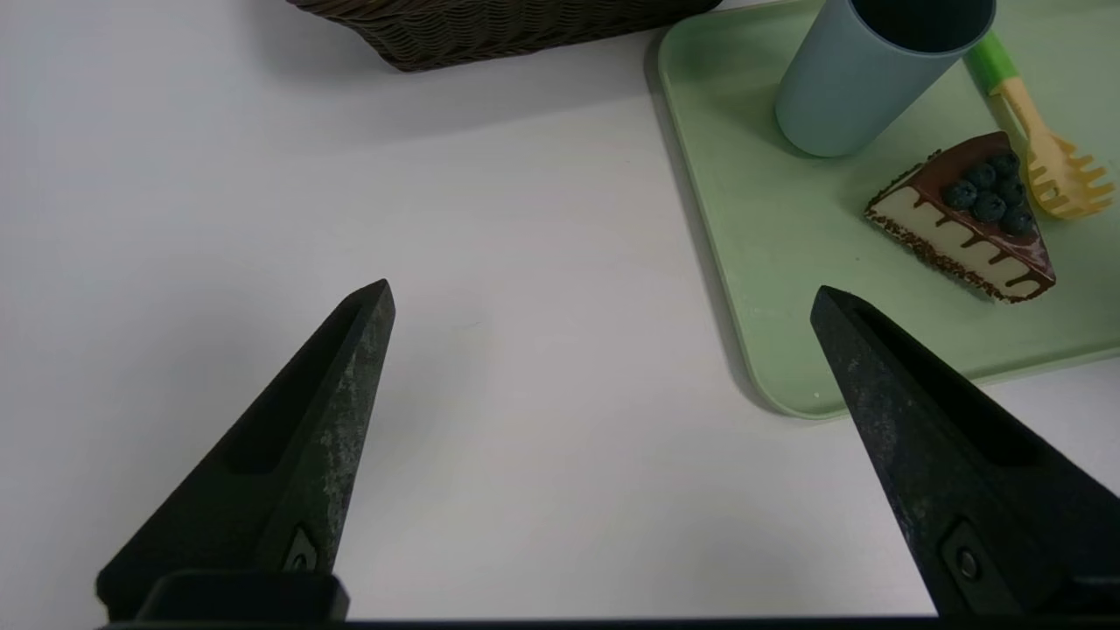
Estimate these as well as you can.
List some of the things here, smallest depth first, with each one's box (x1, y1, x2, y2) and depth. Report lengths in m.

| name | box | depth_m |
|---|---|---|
| blue-grey cup | [775, 0, 996, 157] | 0.272 |
| chocolate cake slice | [865, 131, 1056, 304] | 0.298 |
| green tray | [658, 0, 1120, 418] | 0.344 |

